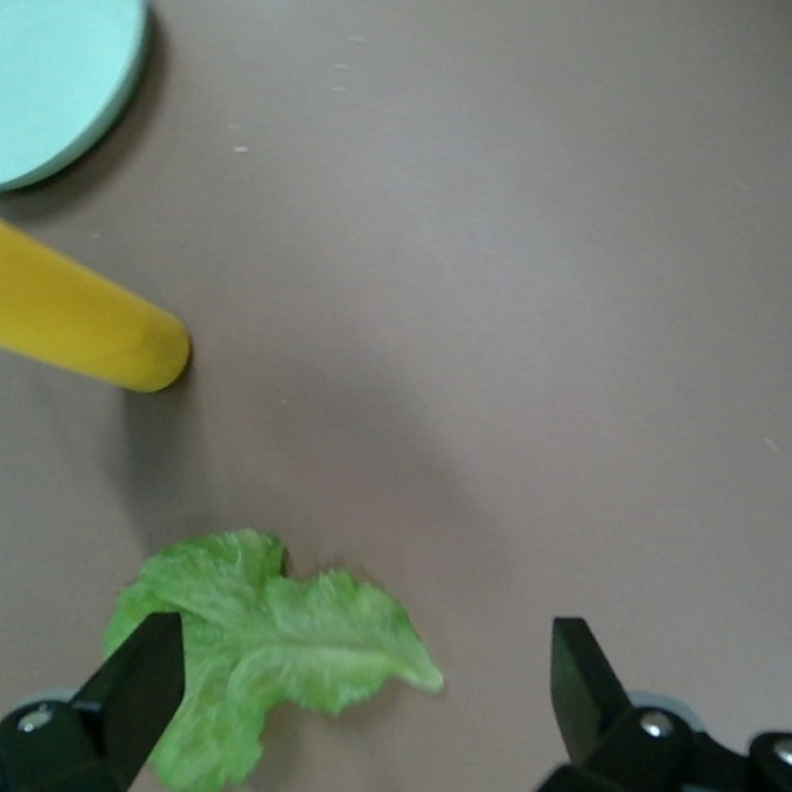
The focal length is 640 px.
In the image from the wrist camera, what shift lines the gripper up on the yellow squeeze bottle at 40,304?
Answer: Left: 5.6 inches; up: 3.4 inches.
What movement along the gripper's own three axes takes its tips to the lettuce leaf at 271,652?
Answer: Left: 2.1 inches; down: 2.8 inches; forward: 4.7 inches.
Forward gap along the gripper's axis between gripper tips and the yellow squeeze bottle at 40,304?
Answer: 4.2 inches.
